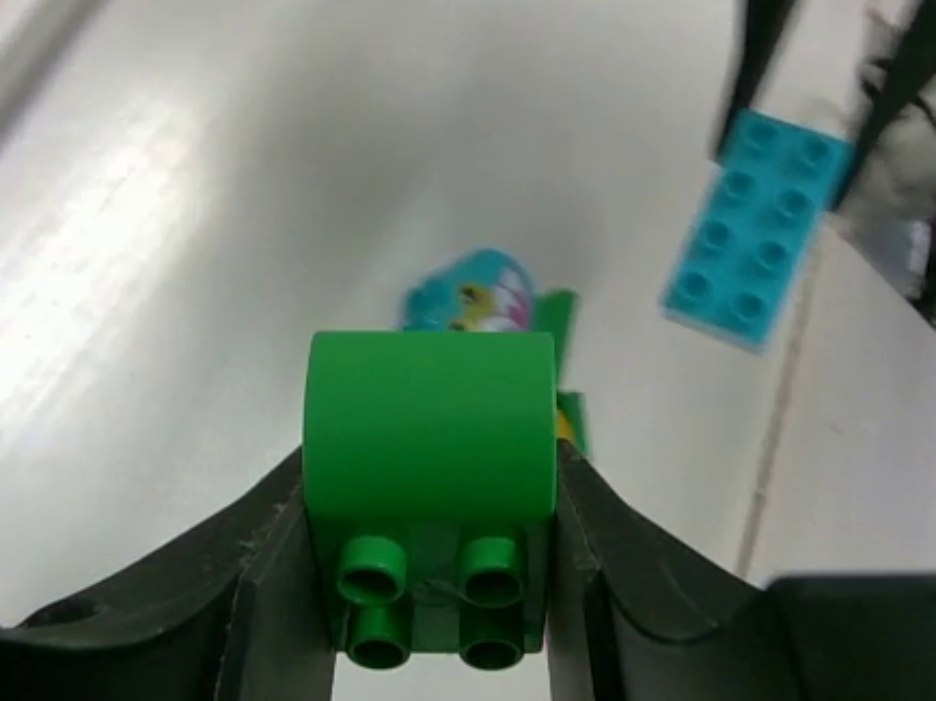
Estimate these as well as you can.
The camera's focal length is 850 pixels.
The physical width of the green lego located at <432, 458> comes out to 3.2 cm.
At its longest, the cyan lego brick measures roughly 6.6 cm.
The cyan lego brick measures 3.1 cm across.
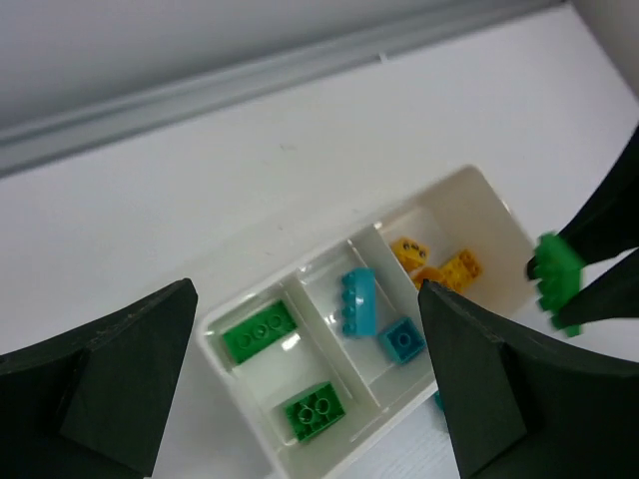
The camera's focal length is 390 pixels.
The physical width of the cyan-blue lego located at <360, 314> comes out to 3.1 cm.
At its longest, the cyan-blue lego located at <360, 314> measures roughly 6.3 cm.
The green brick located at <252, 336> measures 3.0 cm across.
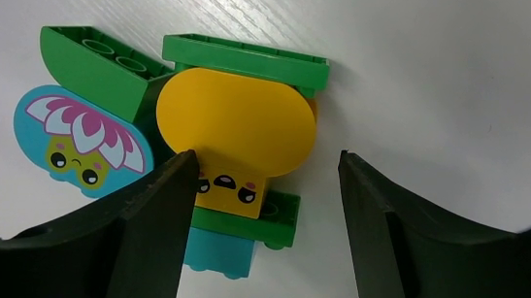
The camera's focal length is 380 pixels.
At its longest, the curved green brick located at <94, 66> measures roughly 5.1 cm.
